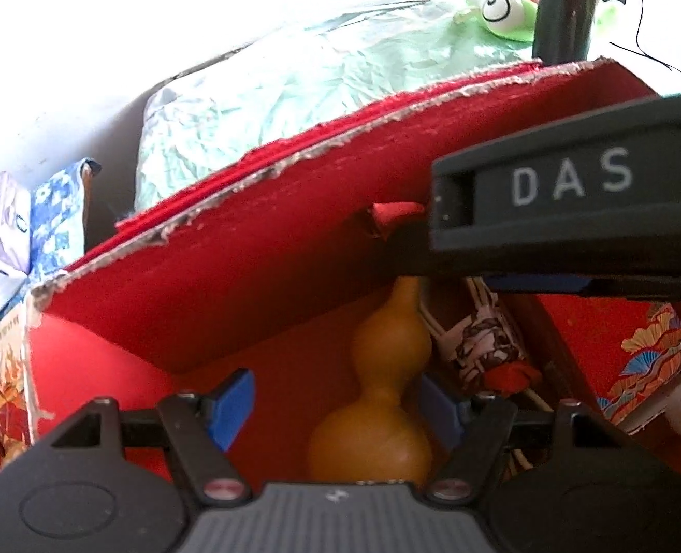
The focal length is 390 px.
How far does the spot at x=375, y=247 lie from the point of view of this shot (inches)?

7.5 inches

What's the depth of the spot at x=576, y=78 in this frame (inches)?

5.5 inches

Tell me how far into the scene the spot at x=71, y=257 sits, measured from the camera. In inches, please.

12.3 inches

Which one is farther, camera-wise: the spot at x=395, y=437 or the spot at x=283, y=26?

The spot at x=283, y=26

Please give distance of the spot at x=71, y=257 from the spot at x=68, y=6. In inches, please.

12.0 inches

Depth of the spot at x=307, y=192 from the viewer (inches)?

5.5 inches

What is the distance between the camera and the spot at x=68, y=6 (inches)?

11.0 inches

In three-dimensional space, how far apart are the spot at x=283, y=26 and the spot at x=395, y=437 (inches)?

19.2 inches

